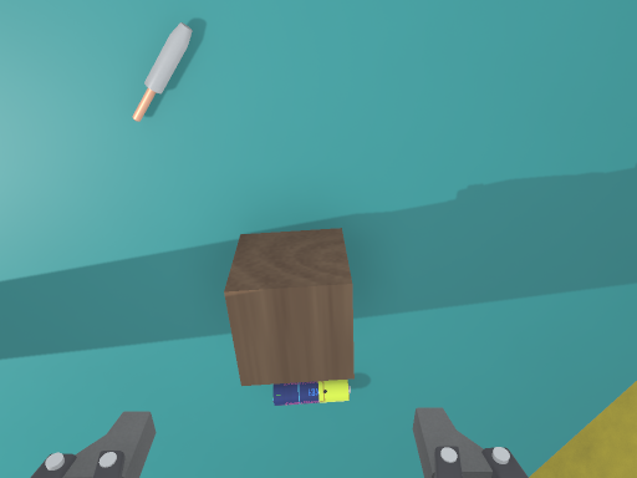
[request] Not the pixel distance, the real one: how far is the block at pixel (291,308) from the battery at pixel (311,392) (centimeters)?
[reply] about 11.0 cm
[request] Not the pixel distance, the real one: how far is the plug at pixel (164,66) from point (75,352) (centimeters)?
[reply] about 19.2 cm
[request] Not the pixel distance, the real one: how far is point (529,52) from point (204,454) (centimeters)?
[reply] about 33.4 cm
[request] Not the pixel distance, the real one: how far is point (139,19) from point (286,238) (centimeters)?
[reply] about 12.3 cm
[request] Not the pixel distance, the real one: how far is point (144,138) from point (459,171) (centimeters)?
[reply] about 16.3 cm
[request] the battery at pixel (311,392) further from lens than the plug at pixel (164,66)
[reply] yes
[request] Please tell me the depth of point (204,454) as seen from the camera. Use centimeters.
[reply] about 32.4 cm
